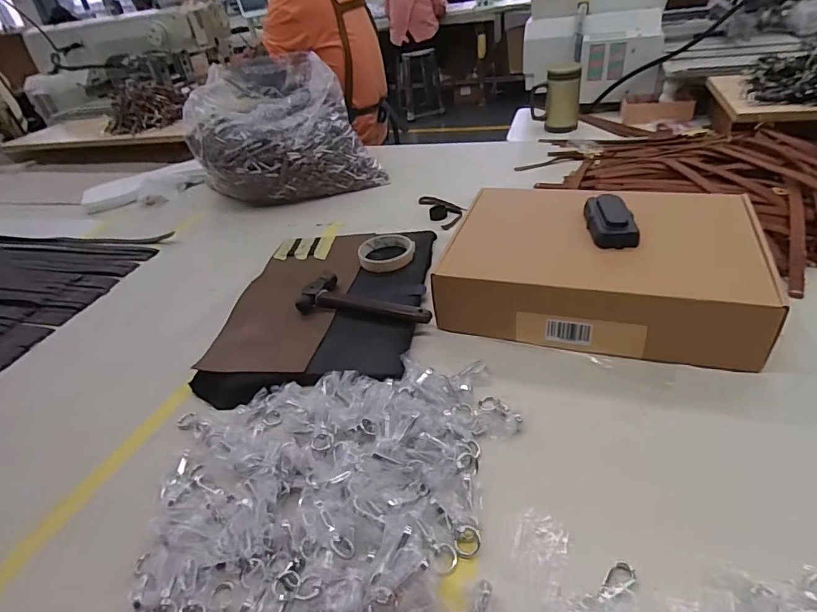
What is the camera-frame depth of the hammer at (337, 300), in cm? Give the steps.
Opposite edges: (295, 303), (432, 314)
Actual span across the view: about 18.9 cm
Span in the image = sqrt((432 - 295)^2 + (314 - 303)^2) = 137 px
Focal length: about 480 px
Distance from the camera = focal length * actual span / span in the image = 480 * 18.9 / 137 = 66.2 cm
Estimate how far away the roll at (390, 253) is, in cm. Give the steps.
Opposite edges: (357, 255), (415, 249)
Actual span across the view: about 9.3 cm
Span in the image = sqrt((415 - 357)^2 + (255 - 249)^2) = 58 px
Distance from the camera = focal length * actual span / span in the image = 480 * 9.3 / 58 = 77.0 cm
